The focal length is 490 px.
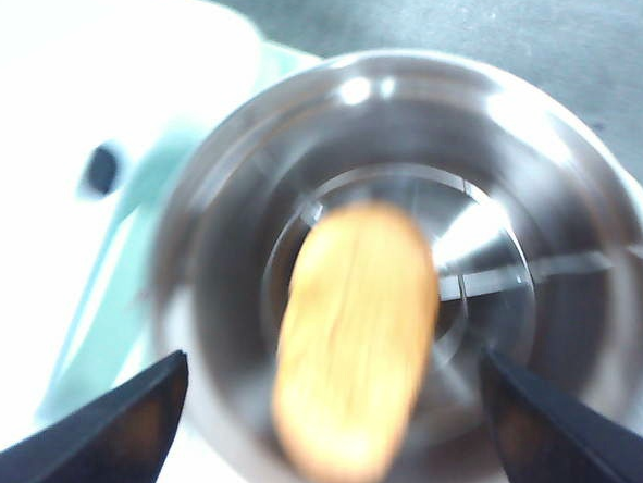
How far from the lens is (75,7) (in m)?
0.243

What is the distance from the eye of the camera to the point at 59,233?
19.6cm

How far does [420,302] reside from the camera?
0.523 feet

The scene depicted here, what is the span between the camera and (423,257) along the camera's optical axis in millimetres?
167

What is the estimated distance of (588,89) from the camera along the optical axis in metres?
0.281

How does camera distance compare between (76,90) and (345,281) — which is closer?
(345,281)

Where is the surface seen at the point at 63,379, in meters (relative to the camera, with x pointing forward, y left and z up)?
(0.215, 0.111, -0.060)

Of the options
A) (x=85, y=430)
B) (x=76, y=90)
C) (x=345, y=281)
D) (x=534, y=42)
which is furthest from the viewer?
(x=534, y=42)

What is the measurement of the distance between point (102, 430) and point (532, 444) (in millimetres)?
79

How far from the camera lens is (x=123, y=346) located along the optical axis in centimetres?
22.8

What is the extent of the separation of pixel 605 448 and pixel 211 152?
14.4cm

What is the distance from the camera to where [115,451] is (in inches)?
3.52

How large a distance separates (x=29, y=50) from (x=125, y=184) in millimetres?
115

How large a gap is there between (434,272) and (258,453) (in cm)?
8.6

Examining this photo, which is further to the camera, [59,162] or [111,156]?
[59,162]

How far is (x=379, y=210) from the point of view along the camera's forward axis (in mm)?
175

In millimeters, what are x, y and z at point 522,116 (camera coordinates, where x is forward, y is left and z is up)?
(152, -63, 39)

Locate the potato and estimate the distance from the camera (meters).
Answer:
(356,338), 0.156 meters

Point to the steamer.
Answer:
(564, 184)
